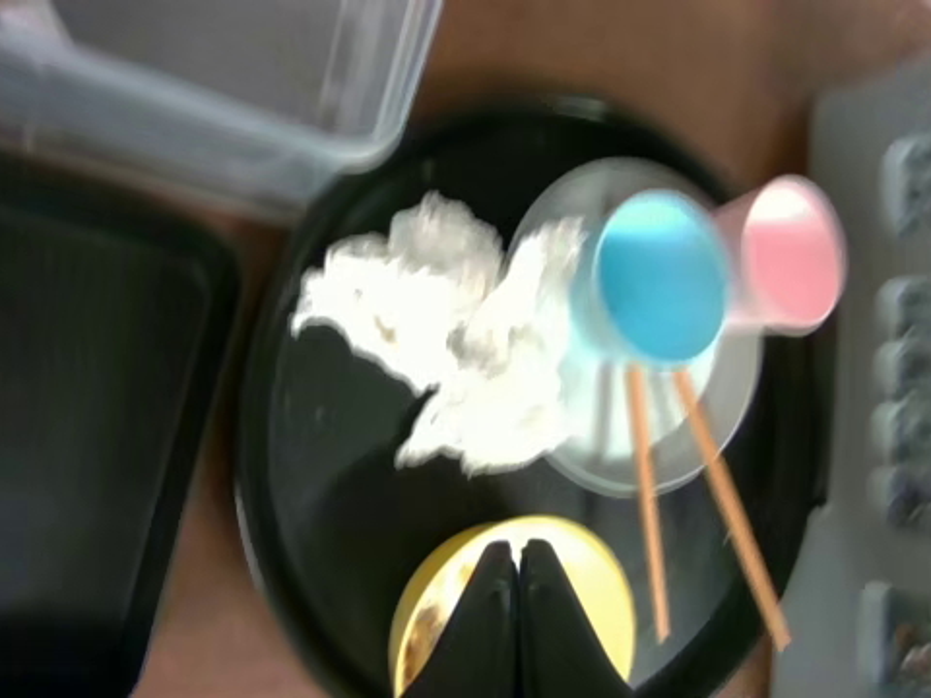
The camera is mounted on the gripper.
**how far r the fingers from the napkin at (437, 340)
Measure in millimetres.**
Estimated at 209mm.

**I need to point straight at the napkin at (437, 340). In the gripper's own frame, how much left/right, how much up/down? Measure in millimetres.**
It's 41mm to the left and 54mm down.

